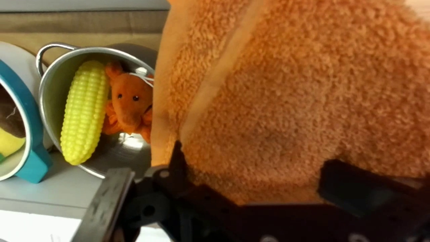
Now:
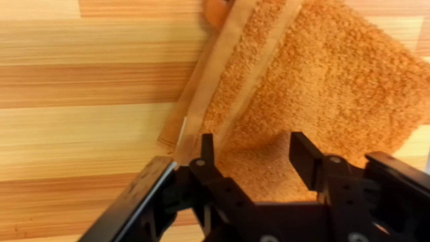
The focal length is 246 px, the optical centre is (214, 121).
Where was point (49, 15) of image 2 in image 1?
out of view
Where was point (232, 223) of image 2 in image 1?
on the gripper
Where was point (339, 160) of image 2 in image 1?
on the gripper
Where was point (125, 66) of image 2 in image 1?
out of view
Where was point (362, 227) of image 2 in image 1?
on the gripper
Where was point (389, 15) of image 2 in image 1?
out of view
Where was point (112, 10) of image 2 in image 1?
out of view
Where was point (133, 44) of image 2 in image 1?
out of view
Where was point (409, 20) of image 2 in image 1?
out of view
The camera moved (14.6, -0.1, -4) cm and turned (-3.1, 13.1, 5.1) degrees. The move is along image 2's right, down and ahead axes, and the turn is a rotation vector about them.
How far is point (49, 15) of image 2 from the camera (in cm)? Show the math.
Match in image 1: out of view, so can't triangulate
Estimated depth: about 16.0 cm
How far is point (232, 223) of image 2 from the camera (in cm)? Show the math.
Match in image 1: it moves with the camera, so can't triangulate
Estimated depth: about 7.7 cm
